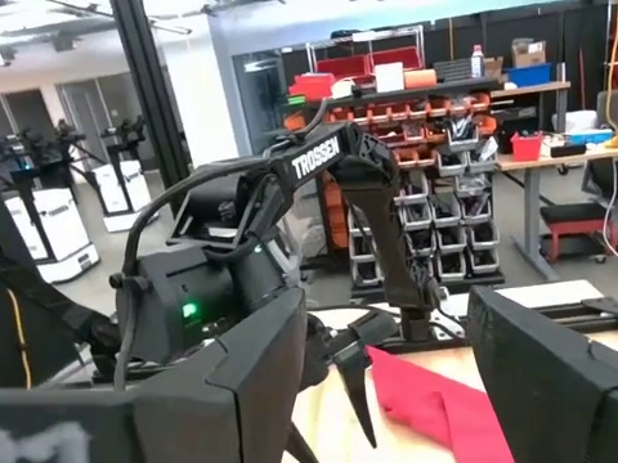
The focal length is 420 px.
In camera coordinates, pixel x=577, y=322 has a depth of 0.70 meters.
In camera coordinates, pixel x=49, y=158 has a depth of 3.81 meters.
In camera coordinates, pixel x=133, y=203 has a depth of 4.77 meters.
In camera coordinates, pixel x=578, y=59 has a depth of 3.85 meters.
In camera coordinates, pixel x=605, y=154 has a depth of 2.03 meters.
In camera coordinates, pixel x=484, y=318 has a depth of 0.09 meters.
